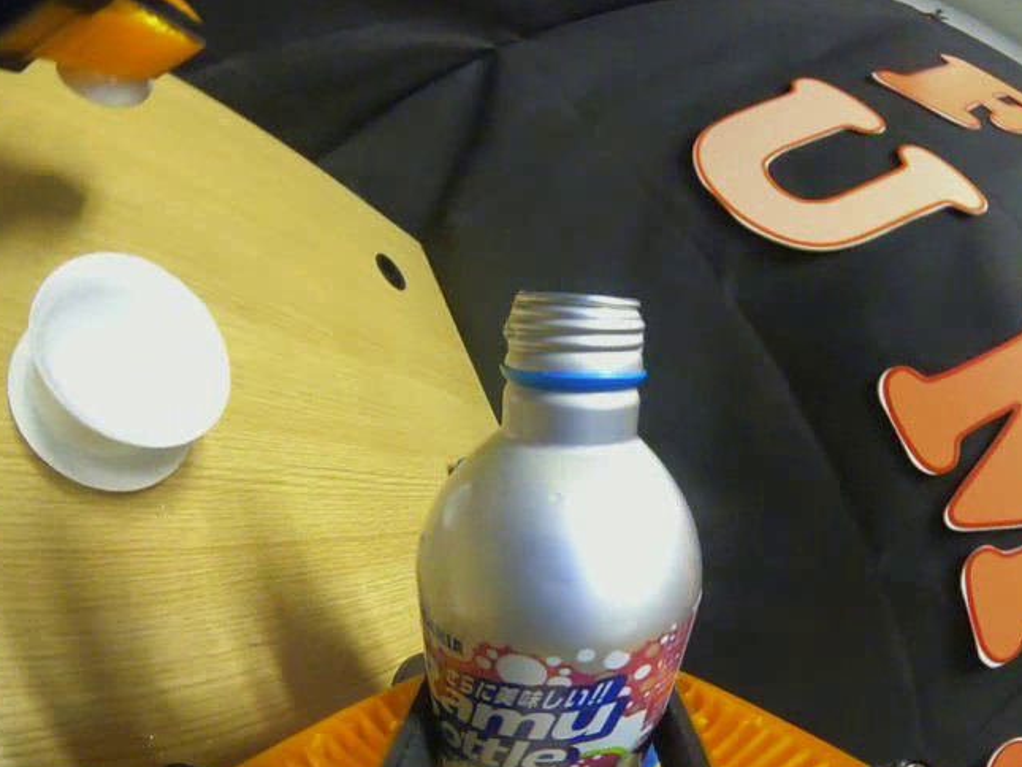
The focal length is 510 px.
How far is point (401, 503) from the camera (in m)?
0.356
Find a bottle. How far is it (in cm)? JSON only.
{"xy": [561, 568], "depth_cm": 8.6}
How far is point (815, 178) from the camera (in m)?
0.411
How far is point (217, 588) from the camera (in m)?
0.194
